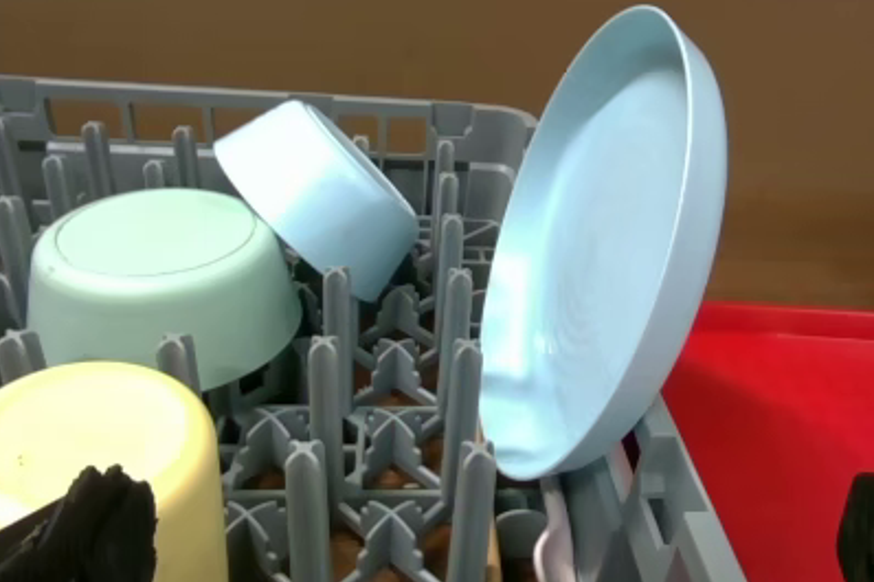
What's the horizontal offset of the white fork at column 567, row 554 from the tool tip in this view (inches)? right: 1.1 inches
Distance of the plate at column 607, row 238 from the gripper fingertips (inches)? about 8.5 inches
If the gripper moves 6.4 inches in the direction it points, is it still short of the white fork at column 567, row 554, or not? Yes or no? no
Relative to the claw's center line in the wrist camera, how far up or down is the white fork at column 567, row 554 (inches)? down: 5.7 inches
